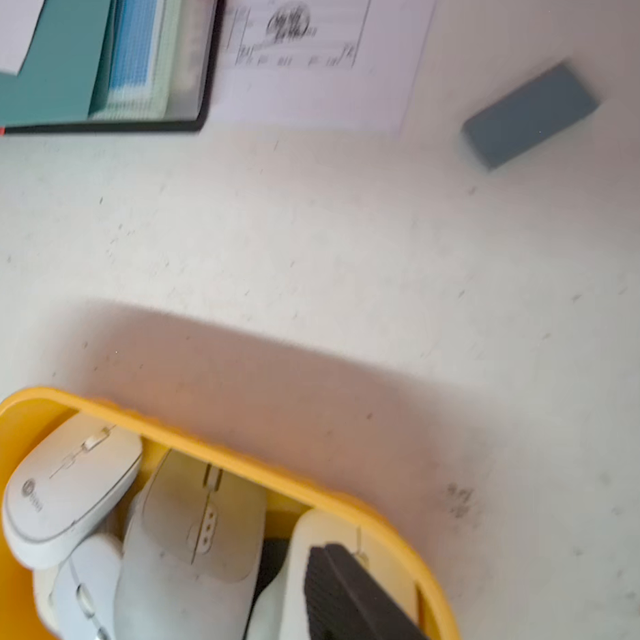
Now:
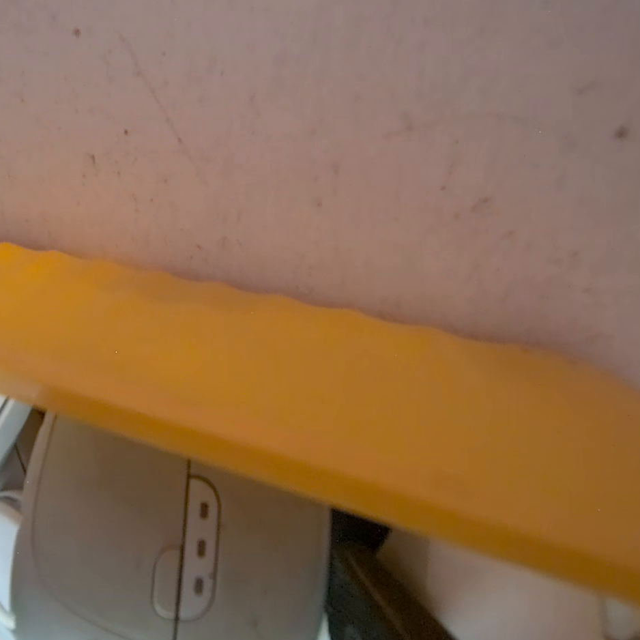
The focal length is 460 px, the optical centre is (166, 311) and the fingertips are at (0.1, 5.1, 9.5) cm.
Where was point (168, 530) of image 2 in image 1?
[197, 516]
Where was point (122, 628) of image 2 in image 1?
[173, 548]
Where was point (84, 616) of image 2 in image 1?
[158, 542]
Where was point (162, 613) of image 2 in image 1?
[190, 546]
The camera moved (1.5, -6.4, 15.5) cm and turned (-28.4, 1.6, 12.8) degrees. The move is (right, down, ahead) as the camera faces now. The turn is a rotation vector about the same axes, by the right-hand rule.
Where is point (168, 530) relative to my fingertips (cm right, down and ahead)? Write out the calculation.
In image 1: (197, 516)
Lens distortion: small
Corrected for the turn = (197, 516) rotated by (28.4, -1.6, -12.8) degrees = (198, 268)
Disparity in y = 268 − 530 = -262 px
Pixels from centre = 268 − 311 = -43 px
Depth = (focal length × move down − pixels from centre × move ahead) / disparity = (460 × (-6.4) − (-43) × 15.5) / (-262) = (-2944 − (-666.5)) / (-262) = -2277.5 / (-262) = 8.7 cm
Right of the camera ≈ 0.0 cm
Down from the camera ≈ 3.9 cm
From the fingertips = (right, down, depth) − fingertips = (0.0, 3.9, 8.7) − (0.1, 5.1, 9.5) = (-0.1, -1.2, -0.8) cm
Between the fingers? maybe
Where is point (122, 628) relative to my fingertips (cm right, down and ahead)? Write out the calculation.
In image 1: (173, 548)
Lens distortion: small
Corrected for the turn = (173, 548) rotated by (28.4, -1.6, -12.8) degrees = (182, 298)
Disparity in y = 298 − 628 = -330 px
Pixels from centre = 298 − 311 = -13 px
Depth = (focal length × move down − pixels from centre × move ahead) / disparity = (460 × (-6.4) − (-13) × 15.5) / (-330) = (-2944 − (-201.5)) / (-330) = -2742.5 / (-330) = 8.3 cm
Right of the camera ≈ -0.8 cm
Down from the camera ≈ 5.3 cm
From the fingertips = (right, down, depth) − fingertips = (-0.8, 5.3, 8.3) − (0.1, 5.1, 9.5) = (-0.9, 0.2, -1.2) cm
Between the fingers? yes
